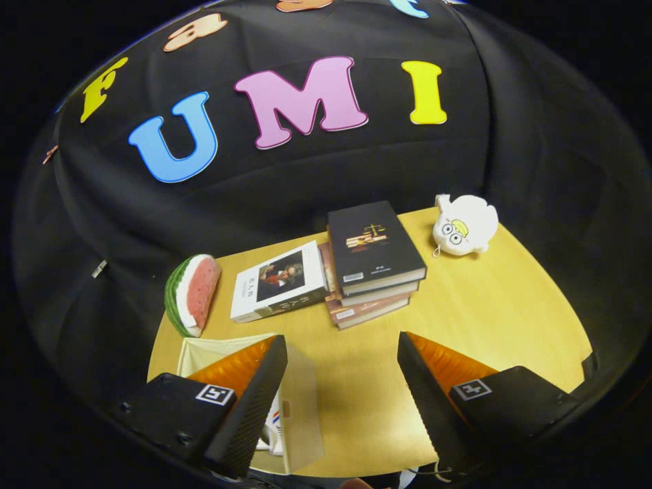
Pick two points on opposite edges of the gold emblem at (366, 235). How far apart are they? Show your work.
True span ≈ 9.1 cm
Opposite edges: (346, 241), (384, 230)
Apparent span = √((384 − 346)² + (241 − 230)²) = 40 px
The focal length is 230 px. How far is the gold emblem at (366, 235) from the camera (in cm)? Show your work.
Distance = focal length × true span ÷ apparent span = 230 × 9.1 ÷ 40 = 52.3 cm
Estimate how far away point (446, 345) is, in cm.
36.9
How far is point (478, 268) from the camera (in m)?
0.49
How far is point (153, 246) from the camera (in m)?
0.68
